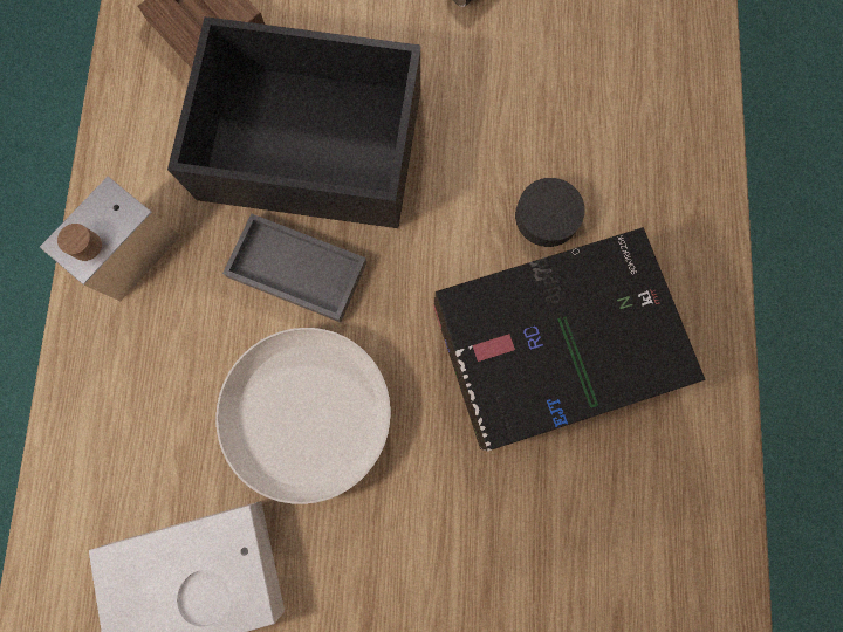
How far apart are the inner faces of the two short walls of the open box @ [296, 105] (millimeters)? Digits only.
142
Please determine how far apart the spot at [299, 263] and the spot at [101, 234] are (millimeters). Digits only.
130
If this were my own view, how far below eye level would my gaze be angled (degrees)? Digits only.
79
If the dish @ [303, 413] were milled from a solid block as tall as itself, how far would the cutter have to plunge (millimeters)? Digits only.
16
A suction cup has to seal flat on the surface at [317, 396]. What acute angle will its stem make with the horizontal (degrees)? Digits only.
90
